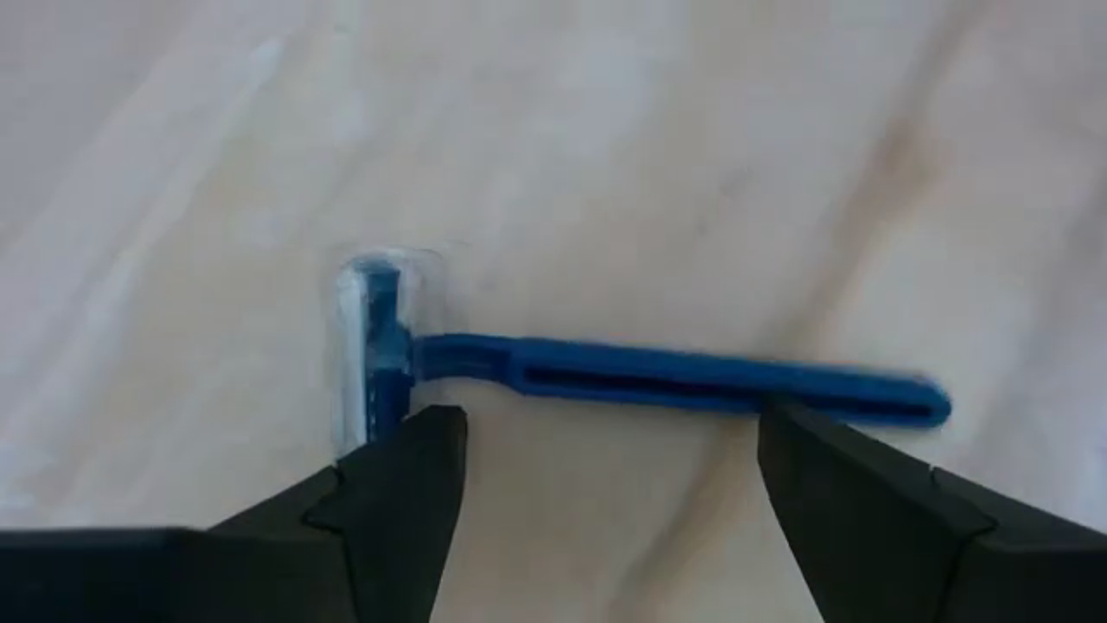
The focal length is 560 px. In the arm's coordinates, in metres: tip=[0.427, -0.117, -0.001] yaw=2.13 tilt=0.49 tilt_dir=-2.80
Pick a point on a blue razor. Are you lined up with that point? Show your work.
Blue razor: pixel (658, 376)
Spot straight below the gripper: (609, 414)
Error right in the image ≈ 0.009 m
Error up in the image ≈ 0.007 m
Image right, in the arm's axes = (cos(yaw), sin(yaw)) = (cos(2.13), sin(2.13)) = (-0.531, 0.848)
Image up, in the arm's axes = (-sin(yaw), cos(yaw)) = (-0.848, -0.531)
Move = error right × image right + error up × image up = 0.009 × (-0.531, 0.848) + 0.007 × (-0.848, -0.531) = (-0.011, 0.004) m
Goal = tip + move = (0.427, -0.117) + (-0.011, 0.004) = (0.416, -0.113) m
Length of the move = √((-0.011)² + 0.004²) = 0.012 m
Lined up (within 0.02 m)? 0.012 < 0.02, so yes
